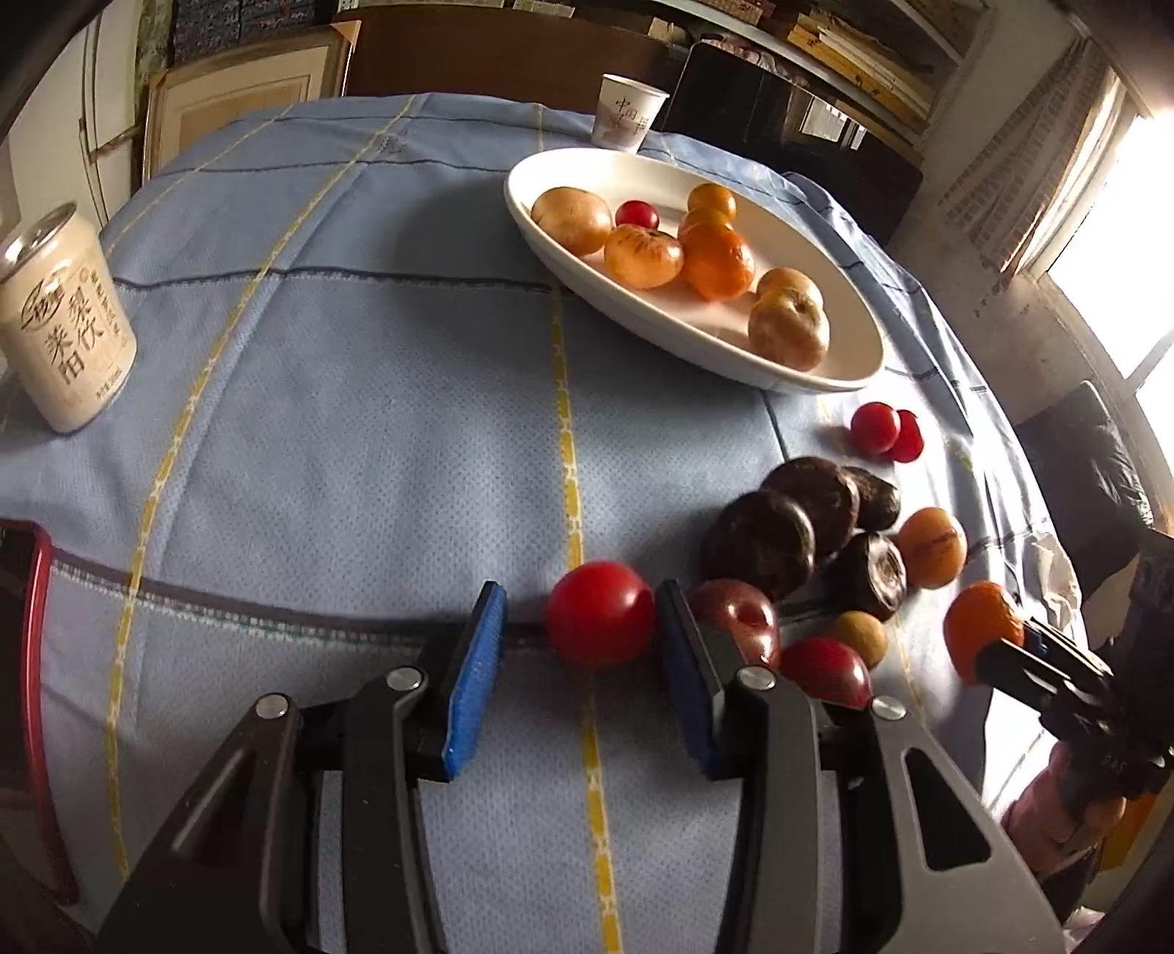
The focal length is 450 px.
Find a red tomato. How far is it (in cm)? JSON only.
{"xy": [600, 613], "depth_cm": 11.0}
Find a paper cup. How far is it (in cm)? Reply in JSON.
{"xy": [626, 111], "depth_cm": 33.7}
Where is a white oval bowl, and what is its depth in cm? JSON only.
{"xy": [844, 368], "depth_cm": 22.8}
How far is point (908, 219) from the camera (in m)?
1.108
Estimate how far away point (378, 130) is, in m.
0.298
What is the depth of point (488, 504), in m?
0.147
